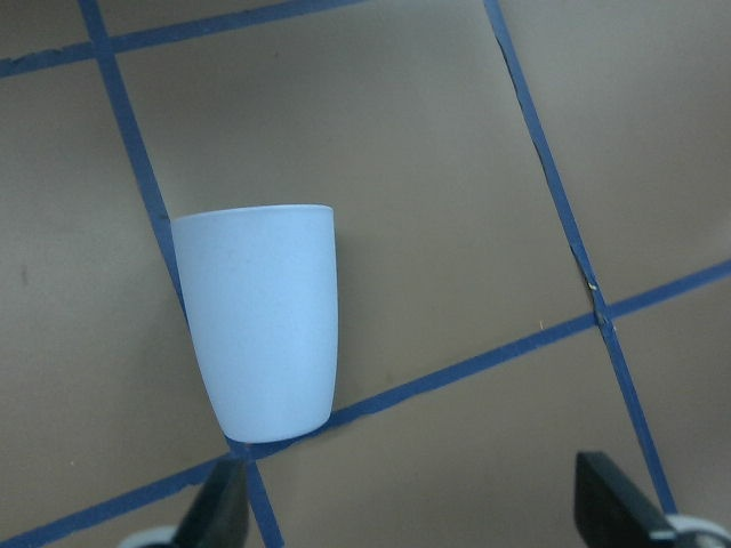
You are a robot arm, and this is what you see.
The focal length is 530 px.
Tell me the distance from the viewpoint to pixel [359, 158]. About 319 mm.
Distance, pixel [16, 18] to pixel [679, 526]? About 496 mm.
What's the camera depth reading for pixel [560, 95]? About 354 mm.
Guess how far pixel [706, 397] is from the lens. About 357 mm.
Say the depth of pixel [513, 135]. About 343 mm.
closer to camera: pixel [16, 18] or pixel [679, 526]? Pixel [16, 18].
